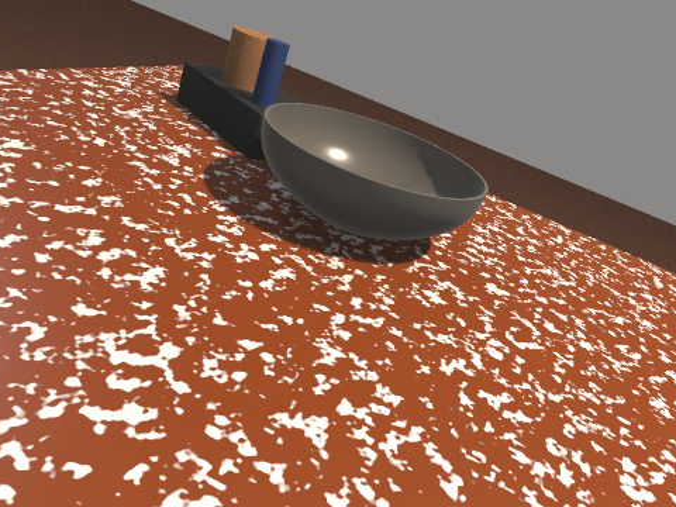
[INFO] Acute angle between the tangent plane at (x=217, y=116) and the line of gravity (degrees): 0
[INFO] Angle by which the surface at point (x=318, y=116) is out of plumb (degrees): 6
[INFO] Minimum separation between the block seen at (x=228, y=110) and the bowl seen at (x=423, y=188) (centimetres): 1.6
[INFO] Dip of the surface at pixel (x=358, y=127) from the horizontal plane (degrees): 82
